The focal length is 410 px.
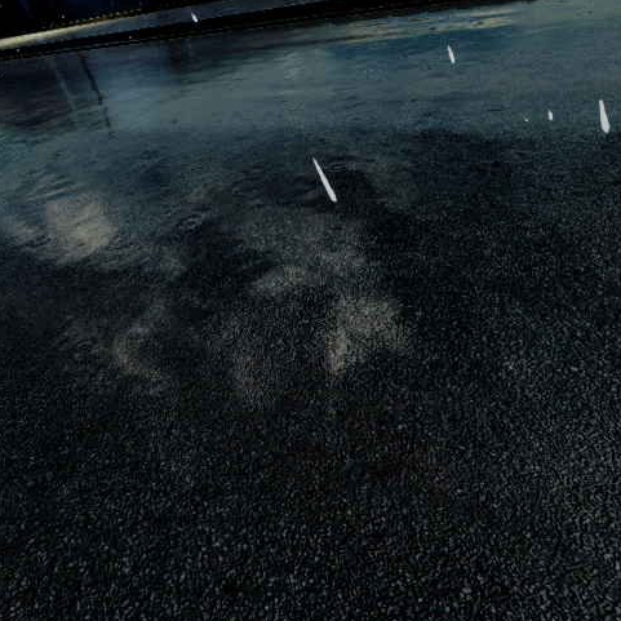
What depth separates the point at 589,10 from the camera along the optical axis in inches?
216

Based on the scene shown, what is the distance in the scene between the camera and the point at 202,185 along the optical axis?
10.1 feet

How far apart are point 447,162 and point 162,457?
2.47 meters

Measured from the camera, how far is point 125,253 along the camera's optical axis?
8.03 ft

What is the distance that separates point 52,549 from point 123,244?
1.81 m

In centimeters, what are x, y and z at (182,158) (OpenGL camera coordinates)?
(-114, 135, -358)

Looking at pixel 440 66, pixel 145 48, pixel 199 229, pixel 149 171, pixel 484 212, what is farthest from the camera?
pixel 145 48

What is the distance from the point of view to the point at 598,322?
1.59 m

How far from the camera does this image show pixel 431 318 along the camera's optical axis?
5.62 ft

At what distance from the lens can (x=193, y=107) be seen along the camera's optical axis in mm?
4868

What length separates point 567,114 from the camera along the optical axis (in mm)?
3085

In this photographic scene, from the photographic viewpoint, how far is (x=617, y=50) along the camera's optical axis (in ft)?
13.2

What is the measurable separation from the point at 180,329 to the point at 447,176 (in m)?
1.88

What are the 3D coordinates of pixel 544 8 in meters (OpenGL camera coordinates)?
(3.30, 4.29, -6.06)

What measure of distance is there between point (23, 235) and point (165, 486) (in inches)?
98.1

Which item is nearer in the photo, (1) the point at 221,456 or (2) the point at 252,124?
(1) the point at 221,456

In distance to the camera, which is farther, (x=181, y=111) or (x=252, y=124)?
(x=181, y=111)

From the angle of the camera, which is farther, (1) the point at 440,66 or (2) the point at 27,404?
(1) the point at 440,66

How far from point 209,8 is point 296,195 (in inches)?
560

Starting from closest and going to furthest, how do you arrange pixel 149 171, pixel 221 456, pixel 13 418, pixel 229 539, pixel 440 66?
1. pixel 229 539
2. pixel 221 456
3. pixel 13 418
4. pixel 149 171
5. pixel 440 66

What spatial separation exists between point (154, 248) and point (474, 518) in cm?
212

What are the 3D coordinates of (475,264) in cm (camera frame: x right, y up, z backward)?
(75, 21, -194)

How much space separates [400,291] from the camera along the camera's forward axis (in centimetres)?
186
